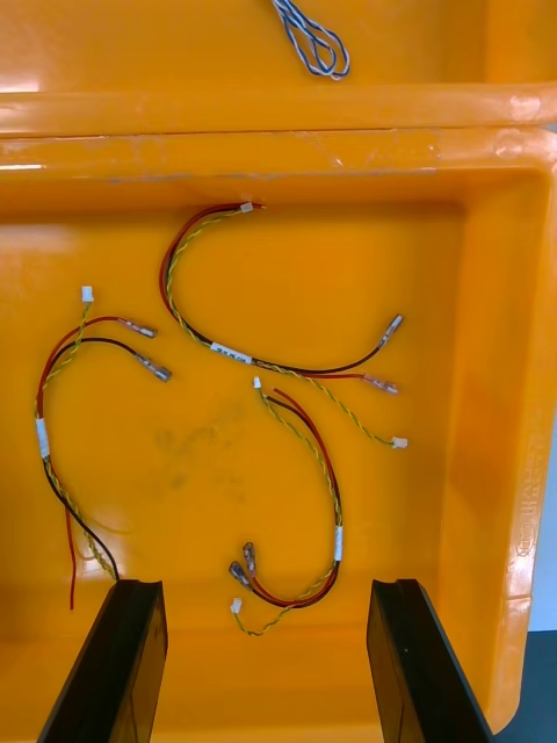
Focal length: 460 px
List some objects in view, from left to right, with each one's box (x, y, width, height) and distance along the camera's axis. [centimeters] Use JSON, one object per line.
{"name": "orange plastic bin", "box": [0, 129, 557, 614], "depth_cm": 24.3}
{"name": "orange plastic bin", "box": [0, 0, 557, 136], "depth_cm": 22.0}
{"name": "wire harness", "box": [35, 287, 137, 322], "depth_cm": 25.2}
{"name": "wire harness", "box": [159, 203, 248, 245], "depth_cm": 23.8}
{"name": "wire harness", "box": [229, 377, 114, 260], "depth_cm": 29.3}
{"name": "blue white twisted cable", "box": [272, 0, 78, 81], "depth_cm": 22.1}

